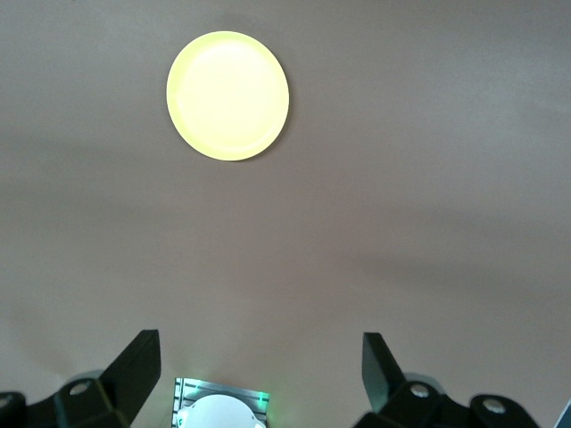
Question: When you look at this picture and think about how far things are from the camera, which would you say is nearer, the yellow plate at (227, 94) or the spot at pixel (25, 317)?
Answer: the yellow plate at (227, 94)

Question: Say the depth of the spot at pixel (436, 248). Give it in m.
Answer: 0.587 metres

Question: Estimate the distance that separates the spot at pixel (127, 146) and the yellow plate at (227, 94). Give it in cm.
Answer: 19.0 centimetres

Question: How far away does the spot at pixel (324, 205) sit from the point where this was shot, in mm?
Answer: 576 millimetres

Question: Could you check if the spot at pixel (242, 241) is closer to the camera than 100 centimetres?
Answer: yes

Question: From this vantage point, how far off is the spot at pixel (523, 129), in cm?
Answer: 52.2 centimetres

